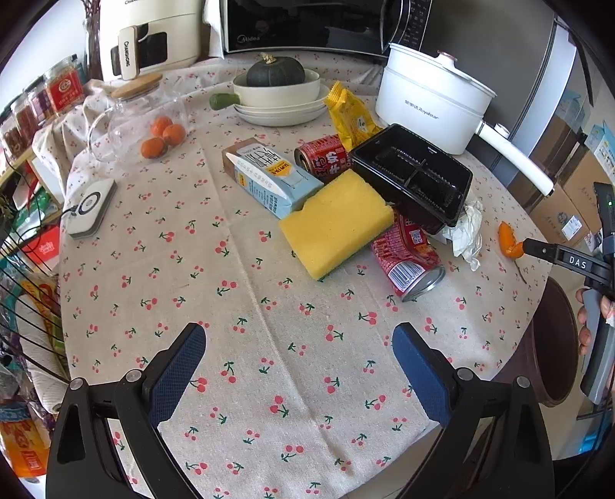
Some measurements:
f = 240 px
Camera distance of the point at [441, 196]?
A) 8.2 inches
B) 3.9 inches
A

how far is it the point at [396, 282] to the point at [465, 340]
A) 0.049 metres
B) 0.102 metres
B

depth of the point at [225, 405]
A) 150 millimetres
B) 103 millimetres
A

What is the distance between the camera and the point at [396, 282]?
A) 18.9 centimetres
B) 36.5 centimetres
A

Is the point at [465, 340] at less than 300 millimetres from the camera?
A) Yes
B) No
A

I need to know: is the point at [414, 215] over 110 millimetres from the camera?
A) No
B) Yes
B

